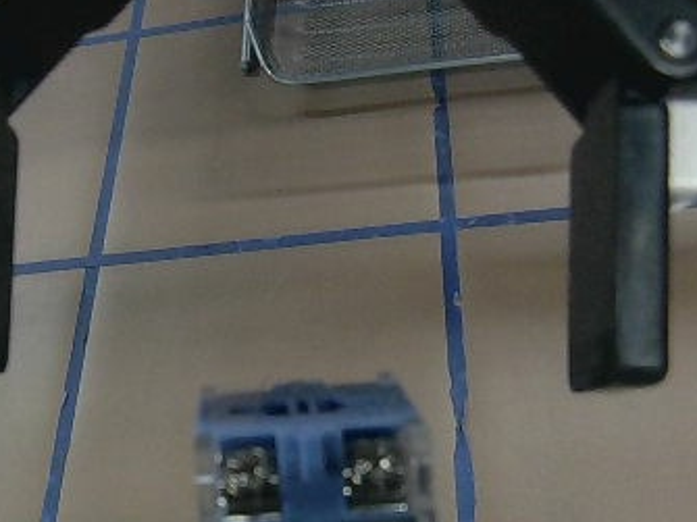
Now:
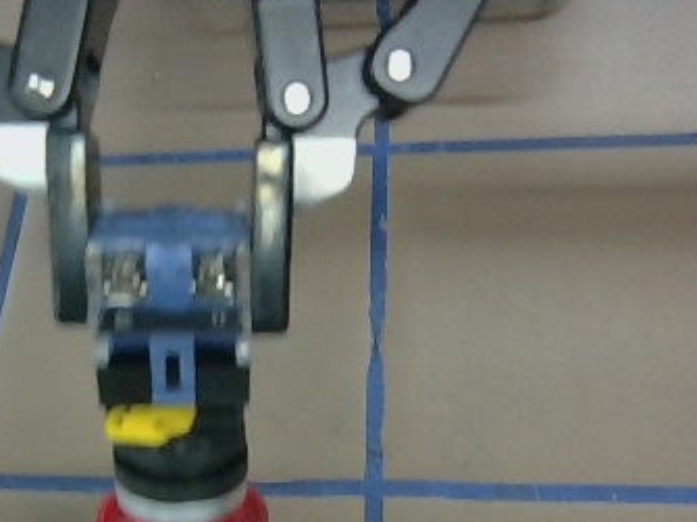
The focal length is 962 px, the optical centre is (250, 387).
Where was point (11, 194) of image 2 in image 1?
[78, 293]
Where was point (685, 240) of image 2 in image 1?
out of view
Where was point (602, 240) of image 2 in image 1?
[691, 305]
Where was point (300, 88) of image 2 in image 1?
moved
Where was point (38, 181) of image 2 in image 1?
moved
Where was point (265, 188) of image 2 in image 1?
moved
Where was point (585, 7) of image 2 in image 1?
hidden
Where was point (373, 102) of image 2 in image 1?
moved
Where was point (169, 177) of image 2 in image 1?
[236, 267]
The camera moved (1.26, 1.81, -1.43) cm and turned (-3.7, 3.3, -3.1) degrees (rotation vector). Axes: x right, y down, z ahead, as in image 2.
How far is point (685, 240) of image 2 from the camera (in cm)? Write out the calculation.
Same point in image 1: out of view, so can't triangulate
Estimated depth ≈ 54.6 cm
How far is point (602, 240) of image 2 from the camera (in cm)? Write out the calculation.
Same point in image 1: (691, 305)
Lens distortion: small
With the camera's turn undone = (691, 305) rotated by (3.7, -3.3, 3.1) degrees = (634, 267)
Disparity in x = 634 - 602 = 32 px
Pixels from centre = 634 - 250 = 384 px
Depth = (focal length * move right - pixels from centre * move ahead) / disparity = (962 * 1.26 - 384 * (-1.43)) / 32 = (1212.12 - (-549.12)) / 32 = 1761.24 / 32 = 55.0 cm
